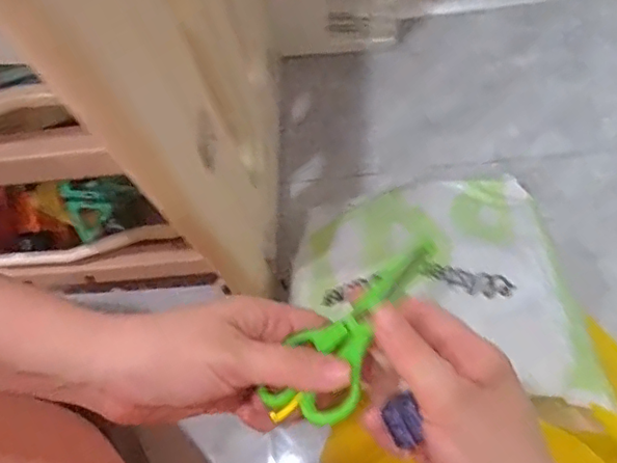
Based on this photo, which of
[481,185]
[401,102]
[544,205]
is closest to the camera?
[481,185]

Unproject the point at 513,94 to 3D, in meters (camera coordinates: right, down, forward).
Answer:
(0.233, -0.155, 0.665)

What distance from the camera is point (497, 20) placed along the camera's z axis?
690mm

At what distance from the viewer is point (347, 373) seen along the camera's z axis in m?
0.294

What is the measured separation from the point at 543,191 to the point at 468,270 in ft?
0.668

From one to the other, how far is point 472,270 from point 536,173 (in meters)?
0.215

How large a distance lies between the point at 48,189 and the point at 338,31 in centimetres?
36.6

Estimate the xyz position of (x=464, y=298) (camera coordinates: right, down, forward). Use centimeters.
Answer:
(12.3, 5.3, 46.0)

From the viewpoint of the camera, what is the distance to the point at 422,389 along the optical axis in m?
0.270

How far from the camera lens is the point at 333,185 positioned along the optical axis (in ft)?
2.118

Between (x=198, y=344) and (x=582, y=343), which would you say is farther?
(x=582, y=343)

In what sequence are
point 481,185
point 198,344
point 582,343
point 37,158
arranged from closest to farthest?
point 198,344 → point 37,158 → point 582,343 → point 481,185

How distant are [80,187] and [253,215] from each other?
16.3 cm

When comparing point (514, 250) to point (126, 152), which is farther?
point (514, 250)

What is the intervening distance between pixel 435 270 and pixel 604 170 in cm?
28.1

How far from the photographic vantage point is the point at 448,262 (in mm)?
476

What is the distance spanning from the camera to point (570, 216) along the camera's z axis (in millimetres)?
605

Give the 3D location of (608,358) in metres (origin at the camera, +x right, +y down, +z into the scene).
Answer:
(0.235, 0.100, 0.458)

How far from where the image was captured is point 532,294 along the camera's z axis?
1.554 feet

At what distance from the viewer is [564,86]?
66.5cm

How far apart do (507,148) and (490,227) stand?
17.6cm

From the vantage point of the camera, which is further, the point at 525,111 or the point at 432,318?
the point at 525,111

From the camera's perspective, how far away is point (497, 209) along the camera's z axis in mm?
529
